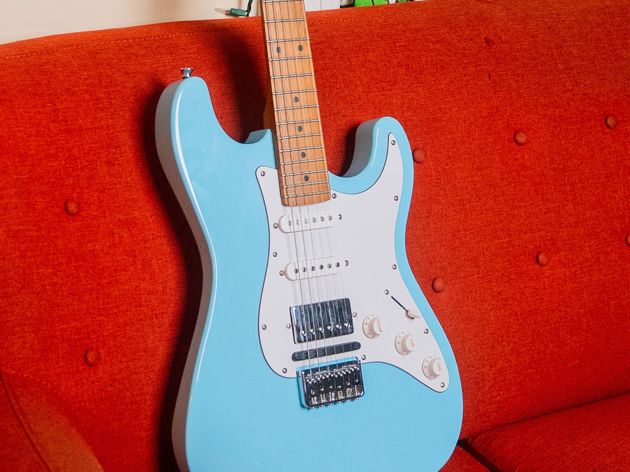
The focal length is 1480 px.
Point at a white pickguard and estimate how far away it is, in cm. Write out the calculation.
Position in the image: (347, 278)
Endpoints: (273, 168), (436, 391)
Size in the image = sqrt((436 - 273)**2 + (391 - 168)**2) = 276 px
Actual size ~ 29.2 cm
Depth = focal length * actual size / size in the image = 1480 * 29.2 / 276 = 156.6 cm
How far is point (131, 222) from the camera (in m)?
1.532
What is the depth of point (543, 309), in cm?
175.1
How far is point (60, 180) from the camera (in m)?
1.505
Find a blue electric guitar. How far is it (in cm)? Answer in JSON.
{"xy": [295, 229], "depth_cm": 153.7}
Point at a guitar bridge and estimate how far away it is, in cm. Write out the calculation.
Position in the image: (332, 383)
Endpoints: (301, 391), (360, 376)
Size in the image = sqrt((360 - 301)**2 + (391 - 376)**2) = 61 px
Actual size ~ 6.3 cm
Depth = focal length * actual size / size in the image = 1480 * 6.3 / 61 = 152.9 cm
